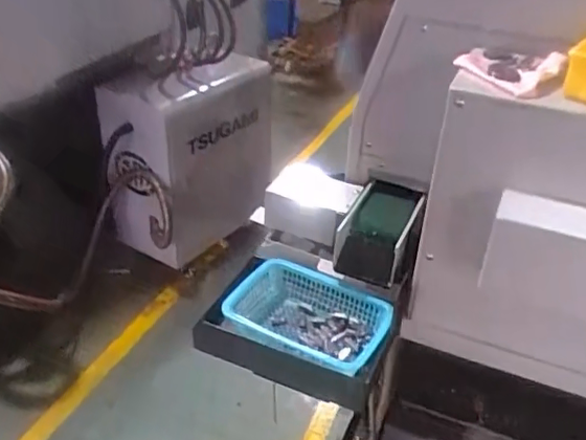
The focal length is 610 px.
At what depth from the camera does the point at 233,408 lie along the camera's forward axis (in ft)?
5.385

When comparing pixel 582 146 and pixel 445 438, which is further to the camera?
pixel 445 438

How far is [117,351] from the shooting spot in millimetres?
1837

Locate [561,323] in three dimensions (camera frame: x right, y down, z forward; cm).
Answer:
(34.2, 13.1, 78.2)

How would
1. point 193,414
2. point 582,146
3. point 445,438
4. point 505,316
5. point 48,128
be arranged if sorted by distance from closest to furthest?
1. point 582,146
2. point 505,316
3. point 445,438
4. point 193,414
5. point 48,128

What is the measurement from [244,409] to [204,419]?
10.9 cm

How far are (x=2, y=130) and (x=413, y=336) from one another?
5.084 ft

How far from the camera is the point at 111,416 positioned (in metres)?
1.668

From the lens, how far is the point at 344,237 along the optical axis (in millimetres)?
973

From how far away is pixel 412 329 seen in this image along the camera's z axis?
929 millimetres

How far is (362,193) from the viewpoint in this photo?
1.007 metres

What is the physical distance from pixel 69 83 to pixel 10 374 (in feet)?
2.768

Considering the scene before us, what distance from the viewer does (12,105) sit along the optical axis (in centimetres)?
188.3

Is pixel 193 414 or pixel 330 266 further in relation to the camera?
pixel 193 414

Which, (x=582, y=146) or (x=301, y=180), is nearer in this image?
(x=582, y=146)

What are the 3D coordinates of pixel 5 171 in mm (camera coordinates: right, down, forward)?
(-646, -109, 1381)

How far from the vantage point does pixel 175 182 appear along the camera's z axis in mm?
1807

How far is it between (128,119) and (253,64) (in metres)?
0.502

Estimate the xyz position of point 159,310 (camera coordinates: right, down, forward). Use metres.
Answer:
(-0.416, 0.283, 1.916)

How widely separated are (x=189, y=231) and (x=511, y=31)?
1315 millimetres

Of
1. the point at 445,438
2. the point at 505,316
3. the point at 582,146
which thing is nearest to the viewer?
the point at 582,146

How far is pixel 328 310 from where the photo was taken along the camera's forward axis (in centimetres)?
95.9

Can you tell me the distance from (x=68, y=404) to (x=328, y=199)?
1.095m
